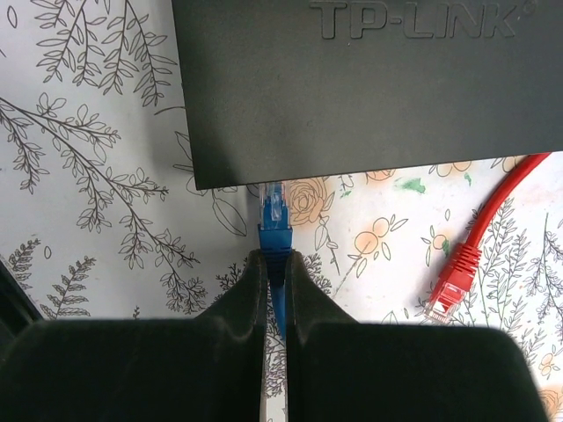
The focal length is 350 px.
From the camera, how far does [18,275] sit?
130 millimetres

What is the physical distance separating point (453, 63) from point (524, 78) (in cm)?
3.2

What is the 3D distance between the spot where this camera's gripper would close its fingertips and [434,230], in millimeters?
82

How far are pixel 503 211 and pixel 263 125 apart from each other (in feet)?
0.47

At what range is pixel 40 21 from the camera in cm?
10.8

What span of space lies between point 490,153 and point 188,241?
12.7 centimetres

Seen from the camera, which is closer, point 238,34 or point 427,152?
point 238,34

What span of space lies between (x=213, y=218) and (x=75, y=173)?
0.05m

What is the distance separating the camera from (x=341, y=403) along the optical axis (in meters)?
0.03

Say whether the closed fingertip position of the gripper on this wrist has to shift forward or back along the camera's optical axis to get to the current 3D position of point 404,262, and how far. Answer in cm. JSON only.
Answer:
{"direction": "forward", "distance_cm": 2.5}

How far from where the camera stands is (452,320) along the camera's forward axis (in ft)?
0.65

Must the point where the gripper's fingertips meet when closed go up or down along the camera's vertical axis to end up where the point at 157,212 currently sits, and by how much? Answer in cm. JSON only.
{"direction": "up", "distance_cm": 2.0}

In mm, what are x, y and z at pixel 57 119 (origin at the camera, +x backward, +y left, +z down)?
(-117, 77, -33)

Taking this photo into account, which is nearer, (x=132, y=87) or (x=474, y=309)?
(x=132, y=87)

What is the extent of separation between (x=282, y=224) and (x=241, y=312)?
57 mm

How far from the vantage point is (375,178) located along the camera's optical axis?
0.510ft

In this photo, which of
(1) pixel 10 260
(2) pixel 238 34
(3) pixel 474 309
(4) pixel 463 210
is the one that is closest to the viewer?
(2) pixel 238 34

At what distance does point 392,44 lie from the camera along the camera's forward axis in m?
0.12

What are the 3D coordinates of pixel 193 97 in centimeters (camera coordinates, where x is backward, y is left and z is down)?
(-10.6, 2.7, -3.6)

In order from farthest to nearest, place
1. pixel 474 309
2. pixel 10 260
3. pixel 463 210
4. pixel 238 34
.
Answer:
pixel 474 309, pixel 463 210, pixel 10 260, pixel 238 34

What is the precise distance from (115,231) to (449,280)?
0.16m

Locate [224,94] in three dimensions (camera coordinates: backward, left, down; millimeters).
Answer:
(-107, 18, -37)

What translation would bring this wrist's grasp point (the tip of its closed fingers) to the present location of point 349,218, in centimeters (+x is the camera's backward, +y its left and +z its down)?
(-0.9, -3.2, -1.7)

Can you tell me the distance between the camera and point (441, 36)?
0.388 ft

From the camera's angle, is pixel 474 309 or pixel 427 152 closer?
pixel 427 152

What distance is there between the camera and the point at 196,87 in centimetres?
10.5

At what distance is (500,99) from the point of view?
0.13 meters
